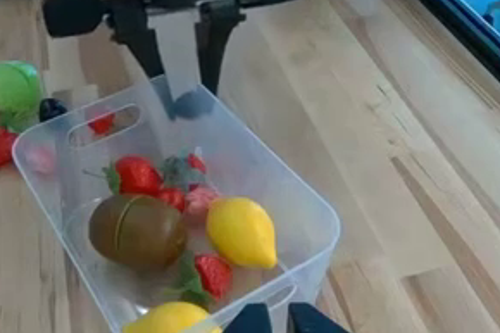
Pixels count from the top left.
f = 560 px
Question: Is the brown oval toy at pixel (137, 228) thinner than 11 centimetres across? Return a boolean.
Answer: true

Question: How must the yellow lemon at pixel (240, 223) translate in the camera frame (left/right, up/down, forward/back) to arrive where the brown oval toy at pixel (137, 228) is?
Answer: 6.5 centimetres left, 0.3 centimetres down, 2.6 centimetres forward

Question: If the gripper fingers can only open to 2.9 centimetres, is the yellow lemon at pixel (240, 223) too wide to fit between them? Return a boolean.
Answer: true

